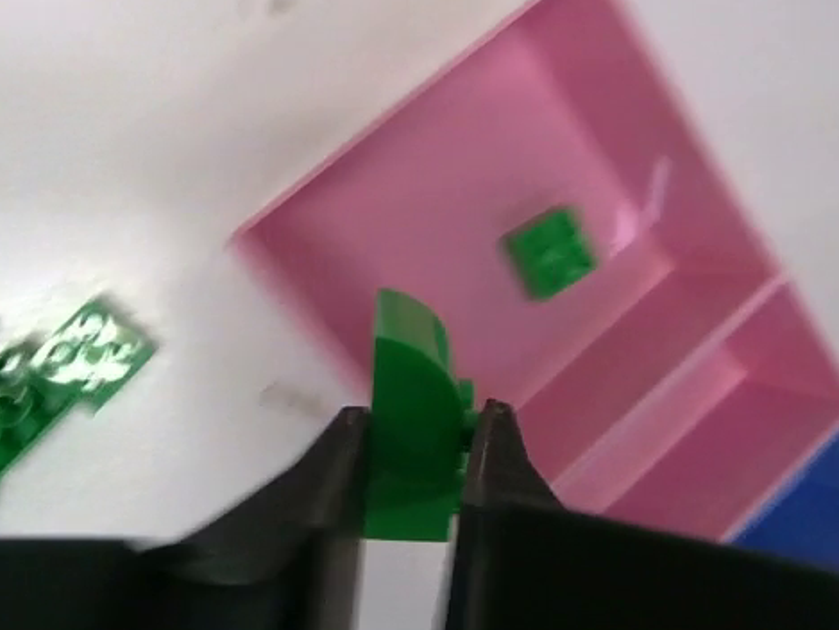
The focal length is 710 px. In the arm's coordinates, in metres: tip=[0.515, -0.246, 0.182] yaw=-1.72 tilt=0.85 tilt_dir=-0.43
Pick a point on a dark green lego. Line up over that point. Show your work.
Dark green lego: pixel (414, 405)
Where the gripper would land: (381, 427)
Error right in the picture: about 0.004 m
Error up in the picture: about 0.006 m
Picture right, in the arm's axes = (cos(yaw), sin(yaw)) = (cos(-1.72), sin(-1.72)) = (-0.149, -0.989)
Picture up, in the arm's axes = (-sin(yaw), cos(yaw)) = (0.989, -0.149)
Move = error right * picture right + error up * picture up = 0.004 * (-0.149, -0.989) + 0.006 * (0.989, -0.149) = (0.005, -0.005) m
Goal = tip + move = (0.515, -0.246) + (0.005, -0.005) = (0.520, -0.251) m
Length of the move = sqrt(0.005^2 + (-0.005)^2) = 0.007 m
Lined up before the move (within 0.02 m)? 0.007 < 0.02, so yes
